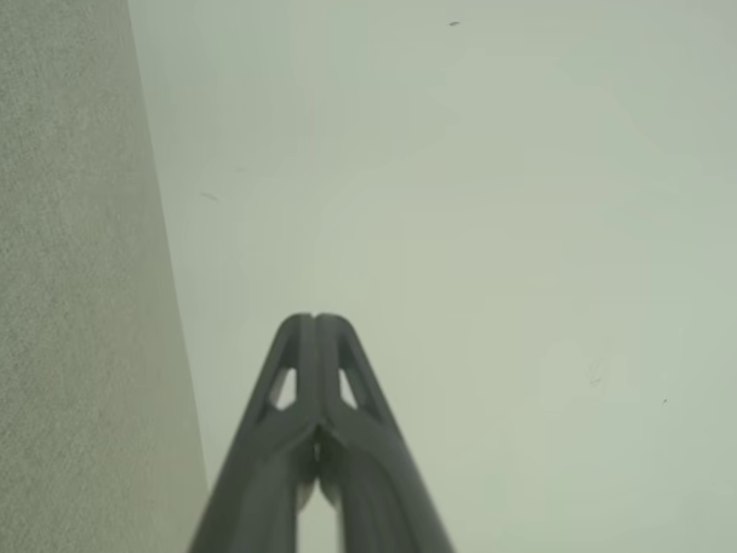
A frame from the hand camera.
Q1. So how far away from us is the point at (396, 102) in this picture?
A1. 57.3 centimetres

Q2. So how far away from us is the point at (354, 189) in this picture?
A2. 60.7 centimetres

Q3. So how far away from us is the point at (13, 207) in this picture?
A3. 22.1 centimetres

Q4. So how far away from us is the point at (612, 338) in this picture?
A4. 65.5 centimetres

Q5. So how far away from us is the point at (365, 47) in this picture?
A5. 54.9 centimetres

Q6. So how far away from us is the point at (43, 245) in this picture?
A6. 24.5 centimetres

